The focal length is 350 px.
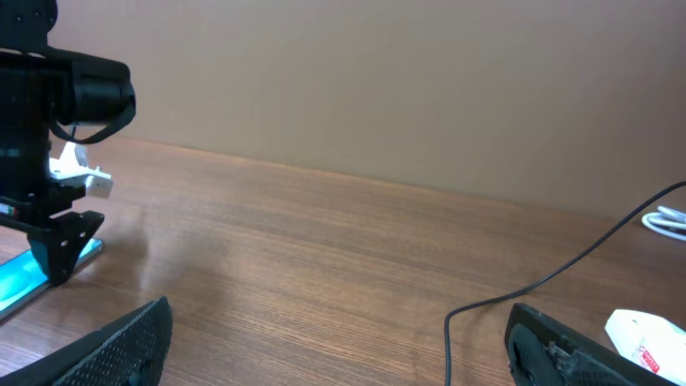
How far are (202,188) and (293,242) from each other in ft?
0.701

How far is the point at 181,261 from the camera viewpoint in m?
0.395

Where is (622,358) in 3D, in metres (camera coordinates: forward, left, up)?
(0.065, -0.053, -0.031)

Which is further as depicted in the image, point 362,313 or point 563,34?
point 563,34

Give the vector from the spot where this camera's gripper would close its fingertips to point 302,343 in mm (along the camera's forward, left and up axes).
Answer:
(209, 32, -98)

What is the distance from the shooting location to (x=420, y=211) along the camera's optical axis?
1.744 feet

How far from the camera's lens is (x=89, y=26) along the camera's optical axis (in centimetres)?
67.0

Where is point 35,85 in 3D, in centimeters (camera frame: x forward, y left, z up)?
(28.8, 25.4, 8.9)

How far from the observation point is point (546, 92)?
50.4 centimetres

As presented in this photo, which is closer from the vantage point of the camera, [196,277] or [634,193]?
[196,277]

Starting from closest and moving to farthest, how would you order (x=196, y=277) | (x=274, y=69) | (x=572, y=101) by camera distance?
(x=196, y=277) → (x=572, y=101) → (x=274, y=69)

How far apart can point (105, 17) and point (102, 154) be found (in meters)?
0.260

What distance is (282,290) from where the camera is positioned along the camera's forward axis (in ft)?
1.190

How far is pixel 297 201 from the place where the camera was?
53.9 centimetres

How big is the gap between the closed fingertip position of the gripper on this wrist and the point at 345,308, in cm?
26.2

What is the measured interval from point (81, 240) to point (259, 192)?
0.255 metres

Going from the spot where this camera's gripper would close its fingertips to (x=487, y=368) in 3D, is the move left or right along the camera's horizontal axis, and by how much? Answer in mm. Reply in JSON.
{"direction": "right", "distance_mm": 125}

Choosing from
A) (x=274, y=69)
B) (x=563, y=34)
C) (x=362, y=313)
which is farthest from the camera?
(x=274, y=69)

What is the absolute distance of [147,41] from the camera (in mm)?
649

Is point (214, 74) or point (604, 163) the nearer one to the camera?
point (604, 163)

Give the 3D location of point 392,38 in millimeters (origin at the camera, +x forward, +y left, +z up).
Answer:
(530, -81, 235)

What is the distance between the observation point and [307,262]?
0.406 metres

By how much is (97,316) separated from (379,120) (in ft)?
1.524

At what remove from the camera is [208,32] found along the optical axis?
60.9cm

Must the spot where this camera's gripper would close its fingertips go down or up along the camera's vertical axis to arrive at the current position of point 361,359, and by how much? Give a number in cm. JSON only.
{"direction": "down", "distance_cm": 10.7}

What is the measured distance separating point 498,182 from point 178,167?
0.562m

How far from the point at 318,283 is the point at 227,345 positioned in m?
0.112
